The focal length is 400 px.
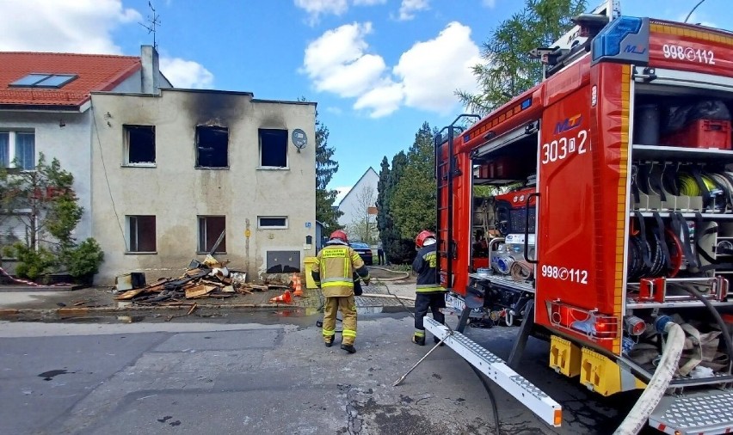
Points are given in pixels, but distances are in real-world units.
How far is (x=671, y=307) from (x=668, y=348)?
402mm

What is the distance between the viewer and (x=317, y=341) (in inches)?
241

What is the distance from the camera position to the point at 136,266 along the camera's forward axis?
11.7 meters

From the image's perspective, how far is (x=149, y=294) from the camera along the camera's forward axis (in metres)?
9.84

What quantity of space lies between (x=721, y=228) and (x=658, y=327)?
3.54ft

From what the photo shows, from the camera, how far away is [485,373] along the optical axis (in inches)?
134

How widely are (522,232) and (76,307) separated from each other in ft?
30.8

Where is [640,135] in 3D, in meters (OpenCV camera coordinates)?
(2.05, -0.62, 2.98)

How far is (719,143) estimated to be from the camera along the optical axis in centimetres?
297

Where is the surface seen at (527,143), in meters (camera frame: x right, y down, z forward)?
(1.89, -0.87, 4.66)

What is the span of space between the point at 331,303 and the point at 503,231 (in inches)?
103

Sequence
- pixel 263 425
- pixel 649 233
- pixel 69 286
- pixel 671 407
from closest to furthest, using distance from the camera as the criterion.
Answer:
pixel 671 407 → pixel 649 233 → pixel 263 425 → pixel 69 286

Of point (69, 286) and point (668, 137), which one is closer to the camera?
point (668, 137)

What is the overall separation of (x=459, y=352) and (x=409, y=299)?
18.9 feet

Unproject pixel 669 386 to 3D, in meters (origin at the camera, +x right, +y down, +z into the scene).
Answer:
(2.03, 1.13, 2.65)

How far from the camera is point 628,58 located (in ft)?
8.44

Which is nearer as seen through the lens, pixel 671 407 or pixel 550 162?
pixel 671 407

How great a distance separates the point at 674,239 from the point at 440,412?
2431 millimetres

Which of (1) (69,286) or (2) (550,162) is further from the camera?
(1) (69,286)

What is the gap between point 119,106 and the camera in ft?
38.6

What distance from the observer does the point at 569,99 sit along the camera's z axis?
2.98m

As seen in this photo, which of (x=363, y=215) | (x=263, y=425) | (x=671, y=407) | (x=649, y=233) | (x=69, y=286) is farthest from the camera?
(x=363, y=215)

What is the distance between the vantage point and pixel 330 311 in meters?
5.82
